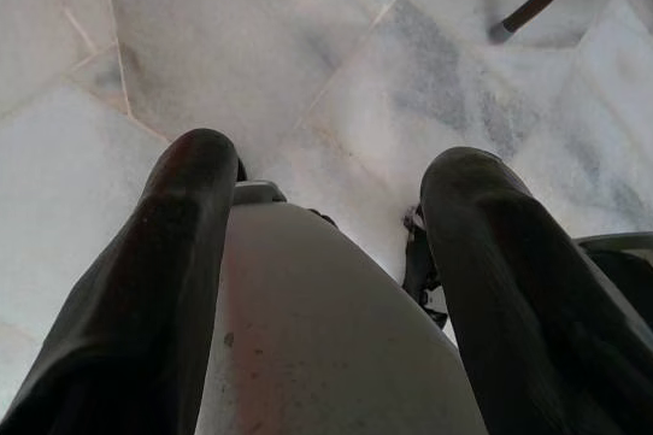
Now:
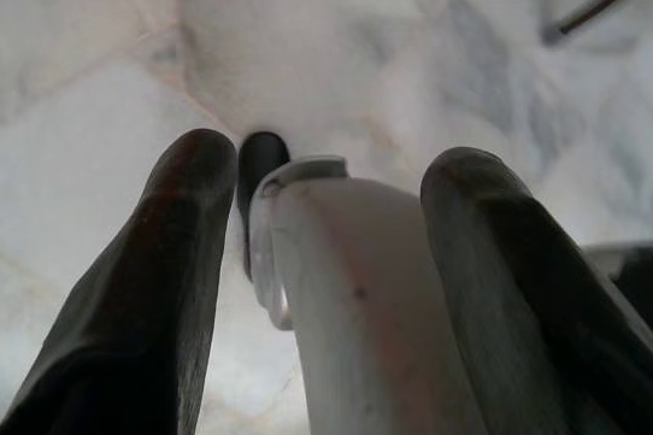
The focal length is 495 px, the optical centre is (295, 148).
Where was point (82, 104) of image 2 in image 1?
[26, 134]
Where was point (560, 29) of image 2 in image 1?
[506, 26]
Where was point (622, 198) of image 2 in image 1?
[581, 189]
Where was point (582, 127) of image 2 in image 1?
[536, 121]
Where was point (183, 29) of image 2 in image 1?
[125, 51]
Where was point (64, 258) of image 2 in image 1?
[17, 293]
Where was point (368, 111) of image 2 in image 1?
[319, 121]
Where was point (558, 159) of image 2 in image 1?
[514, 155]
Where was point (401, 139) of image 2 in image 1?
[355, 146]
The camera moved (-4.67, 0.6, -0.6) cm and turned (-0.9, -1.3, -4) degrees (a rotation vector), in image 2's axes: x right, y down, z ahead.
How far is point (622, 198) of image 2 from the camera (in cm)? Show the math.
Match in image 1: (581, 189)
Lens distortion: small
Corrected for the turn = (581, 189) rotated by (0.9, 1.3, 4) degrees = (592, 202)
Disparity in x = 592 - 622 = -30 px
Pixels from centre = 592 - 295 = 297 px
Depth = (focal length · move right - pixels from centre · move ahead) / disparity = (495 · (-4.67) - 297 · (-0.6)) / (-30) = (-2311.65 - (-178.2)) / (-30) = -2133.45 / (-30) = 71.1 cm
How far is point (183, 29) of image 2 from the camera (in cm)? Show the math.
Match in image 1: (125, 51)
Lens distortion: small
Corrected for the turn = (125, 51) rotated by (0.9, 1.3, 4) degrees = (144, 32)
Disparity in x = 144 - 183 = -39 px
Pixels from centre = 144 - 295 = -151 px
Depth = (focal length · move right - pixels from centre · move ahead) / disparity = (495 · (-4.67) - (-151) · (-0.6)) / (-39) = (-2311.65 - 90.6) / (-39) = -2402.25 / (-39) = 61.6 cm
